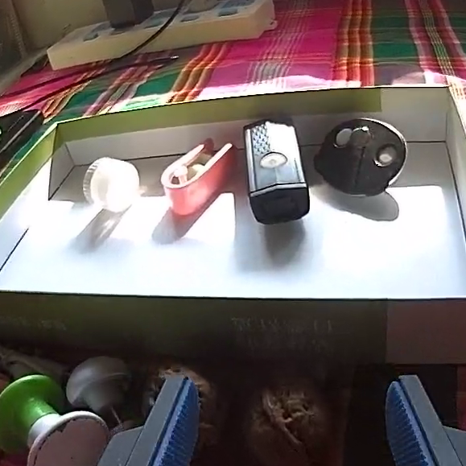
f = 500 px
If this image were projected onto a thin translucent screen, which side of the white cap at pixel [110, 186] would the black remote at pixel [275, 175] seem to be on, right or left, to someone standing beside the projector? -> right
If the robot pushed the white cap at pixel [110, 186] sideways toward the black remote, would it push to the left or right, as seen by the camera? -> right
